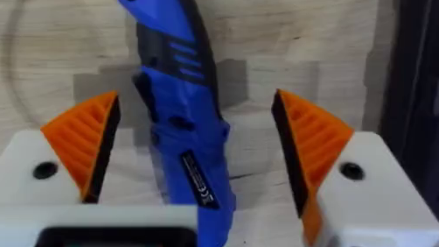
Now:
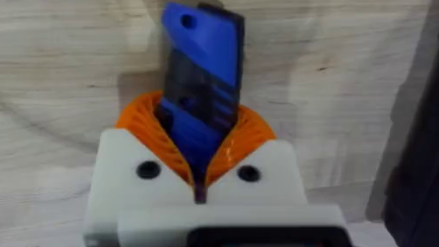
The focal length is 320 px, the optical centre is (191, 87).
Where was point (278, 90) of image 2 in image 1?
[261, 58]
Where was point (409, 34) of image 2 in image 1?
[368, 6]
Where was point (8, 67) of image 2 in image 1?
[31, 40]
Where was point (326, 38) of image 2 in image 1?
[297, 11]
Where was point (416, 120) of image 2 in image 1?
[388, 85]
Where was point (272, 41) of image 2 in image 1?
[251, 14]
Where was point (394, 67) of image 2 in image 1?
[360, 36]
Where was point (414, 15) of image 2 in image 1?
out of view
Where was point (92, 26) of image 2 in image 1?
[100, 3]
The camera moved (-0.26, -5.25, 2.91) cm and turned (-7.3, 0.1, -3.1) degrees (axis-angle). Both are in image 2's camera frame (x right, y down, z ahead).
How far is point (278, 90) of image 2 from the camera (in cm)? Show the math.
In image 1: (261, 58)
Lens distortion: small
With the camera's turn undone = (261, 58) rotated by (7.3, -0.1, 3.1) degrees = (264, 20)
Shift in y = 20 - 90 = -70 px
Pixels from centre = 20 - 87 = -67 px
Depth = (focal length · move down - pixels from centre · move ahead) / shift = (320 · (-5.25) - (-67) · 2.91) / (-70) = (-1680 - (-194.97)) / (-70) = -1485.03 / (-70) = 21.2 cm
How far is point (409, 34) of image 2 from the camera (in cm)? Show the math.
In image 1: (368, 6)
Lens distortion: small
With the camera's turn undone = (368, 6) rotated by (7.3, -0.1, 3.1) degrees = (380, -29)
Shift in y = -29 - 34 = -63 px
Pixels from centre = -29 - 87 = -116 px
Depth = (focal length · move down - pixels from centre · move ahead) / shift = (320 · (-5.25) - (-116) · 2.91) / (-63) = (-1680 - (-337.56)) / (-63) = -1342.44 / (-63) = 21.3 cm
